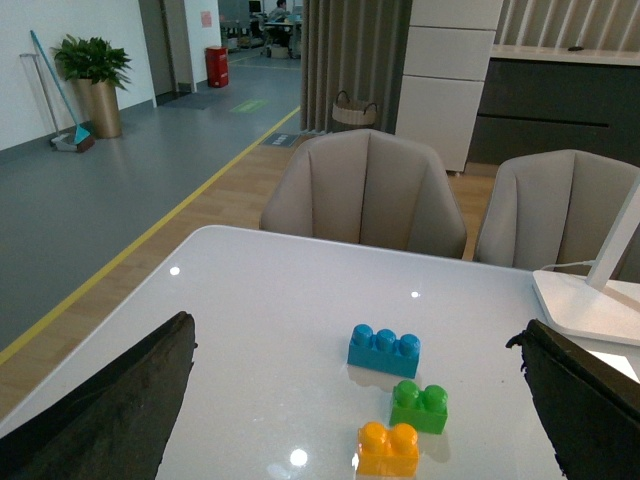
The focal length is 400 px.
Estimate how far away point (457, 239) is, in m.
0.883
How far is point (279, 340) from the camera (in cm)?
61.4
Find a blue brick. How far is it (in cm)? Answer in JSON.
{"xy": [381, 352], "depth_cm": 53.9}
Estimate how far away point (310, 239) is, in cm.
88.8
